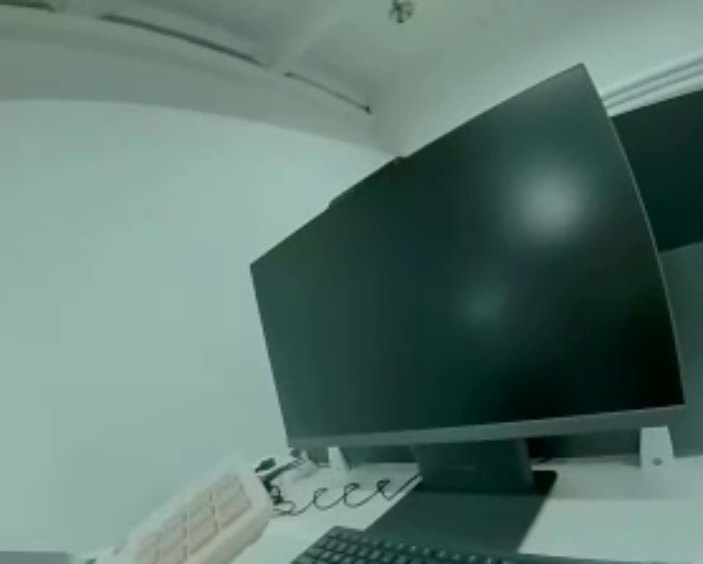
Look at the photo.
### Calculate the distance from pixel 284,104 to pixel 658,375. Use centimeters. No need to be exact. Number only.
269

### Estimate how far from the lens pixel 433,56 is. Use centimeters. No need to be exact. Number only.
293

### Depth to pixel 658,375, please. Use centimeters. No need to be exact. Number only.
24

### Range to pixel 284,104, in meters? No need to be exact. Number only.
2.54

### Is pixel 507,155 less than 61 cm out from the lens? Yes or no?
yes

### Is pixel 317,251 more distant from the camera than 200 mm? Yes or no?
yes

